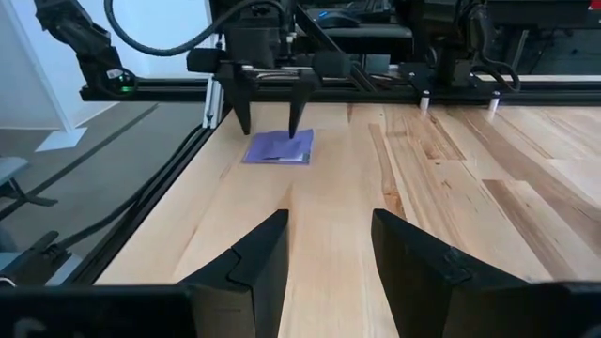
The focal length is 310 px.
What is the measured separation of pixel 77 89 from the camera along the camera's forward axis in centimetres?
252.2

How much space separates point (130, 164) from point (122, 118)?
944 millimetres

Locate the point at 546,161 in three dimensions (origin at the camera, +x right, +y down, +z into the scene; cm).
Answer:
(27.2, -1.0, 34.0)

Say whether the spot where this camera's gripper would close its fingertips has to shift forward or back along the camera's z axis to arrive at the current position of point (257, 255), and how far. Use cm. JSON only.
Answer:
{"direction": "back", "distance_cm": 3.9}

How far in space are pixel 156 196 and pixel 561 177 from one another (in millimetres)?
409

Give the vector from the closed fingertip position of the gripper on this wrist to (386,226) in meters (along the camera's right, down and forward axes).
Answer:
(0.013, -0.002, -0.020)

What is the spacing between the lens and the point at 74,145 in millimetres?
2258

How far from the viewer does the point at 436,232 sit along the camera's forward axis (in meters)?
0.246

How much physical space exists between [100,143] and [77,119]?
20.40 inches

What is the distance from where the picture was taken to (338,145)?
37.9 centimetres

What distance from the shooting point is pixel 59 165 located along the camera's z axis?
200.9 cm

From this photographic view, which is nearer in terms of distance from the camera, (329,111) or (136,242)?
(136,242)

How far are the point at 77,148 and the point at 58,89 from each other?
1.896ft

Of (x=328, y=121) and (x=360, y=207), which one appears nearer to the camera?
(x=360, y=207)

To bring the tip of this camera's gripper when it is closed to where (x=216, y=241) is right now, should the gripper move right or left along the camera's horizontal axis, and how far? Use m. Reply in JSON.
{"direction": "left", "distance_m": 0.082}

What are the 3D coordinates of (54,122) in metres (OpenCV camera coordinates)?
(-2.055, -0.385, 2.455)

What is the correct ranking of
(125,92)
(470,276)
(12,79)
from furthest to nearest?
(12,79), (125,92), (470,276)

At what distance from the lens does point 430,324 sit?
0.067m

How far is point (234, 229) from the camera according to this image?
9.95 inches

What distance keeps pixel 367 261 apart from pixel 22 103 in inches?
126.12

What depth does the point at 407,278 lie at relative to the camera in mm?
77

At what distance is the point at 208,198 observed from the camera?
0.290 metres

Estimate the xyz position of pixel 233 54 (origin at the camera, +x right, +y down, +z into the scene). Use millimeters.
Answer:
(-72, -115, 302)

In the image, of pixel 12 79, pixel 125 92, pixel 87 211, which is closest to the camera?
pixel 125 92

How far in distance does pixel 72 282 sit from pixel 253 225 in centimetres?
12.9

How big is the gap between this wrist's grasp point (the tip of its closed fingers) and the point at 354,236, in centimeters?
14.2

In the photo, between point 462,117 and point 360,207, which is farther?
point 462,117
